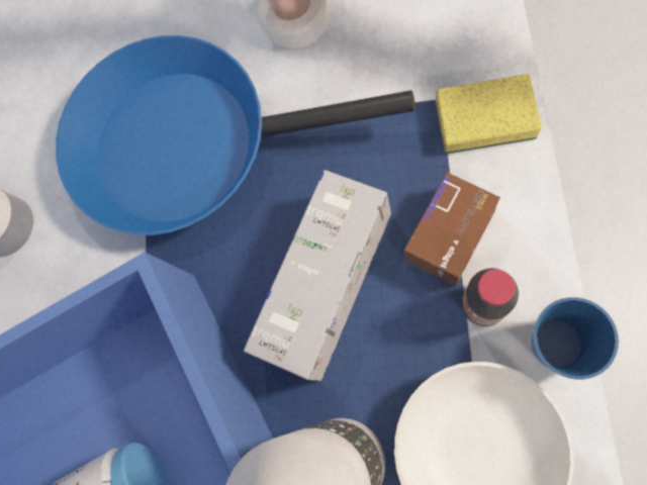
camera-to-box @ (320, 277) distance	57 cm
the cup @ (575, 338) depth (from camera)	58 cm
distance the cup @ (575, 338) to the point at (505, 18)	37 cm
Euclidean the sponge @ (487, 113)–the box @ (320, 277)	25 cm
